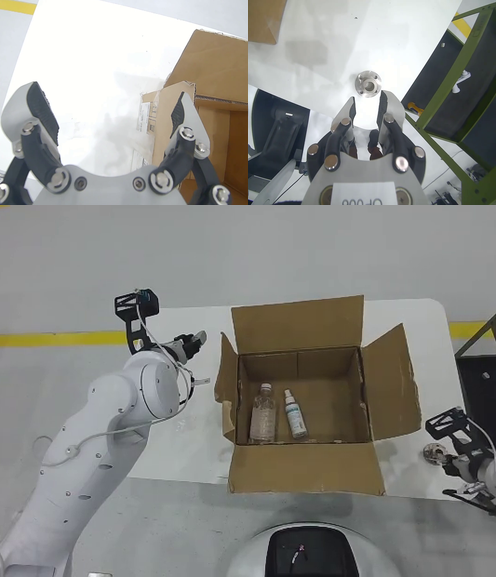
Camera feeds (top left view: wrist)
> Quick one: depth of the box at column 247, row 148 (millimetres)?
395 millimetres
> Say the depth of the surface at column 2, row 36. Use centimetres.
90.0 centimetres
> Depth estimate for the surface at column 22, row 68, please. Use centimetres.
37.8 centimetres
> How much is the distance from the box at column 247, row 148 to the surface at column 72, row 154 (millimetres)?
483 millimetres
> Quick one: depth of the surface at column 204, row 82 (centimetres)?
25.2 centimetres
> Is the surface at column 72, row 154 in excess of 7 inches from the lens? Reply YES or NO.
YES
